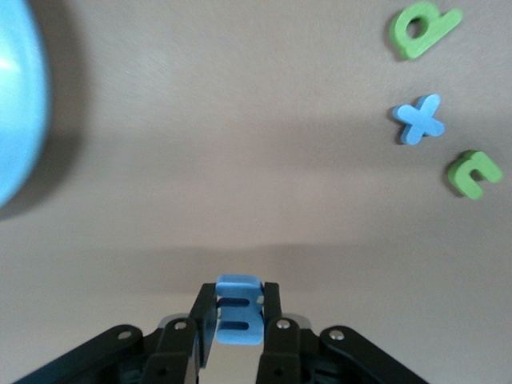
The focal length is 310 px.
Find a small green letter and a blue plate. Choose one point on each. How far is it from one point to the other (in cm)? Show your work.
Small green letter: at (477, 162), depth ≈ 18.3 cm
Blue plate: at (24, 74), depth ≈ 17.0 cm
Gap across the image ≈ 26.3 cm
Depth gap = 18.3 - 17.0 = 1.3 cm
Total distance = sqrt(gap across the image^2 + depth gap^2) = sqrt(26.3^2 + 1.3^2) = 26.3 cm
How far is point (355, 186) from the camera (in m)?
0.197
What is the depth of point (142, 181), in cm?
19.9
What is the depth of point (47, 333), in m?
0.238
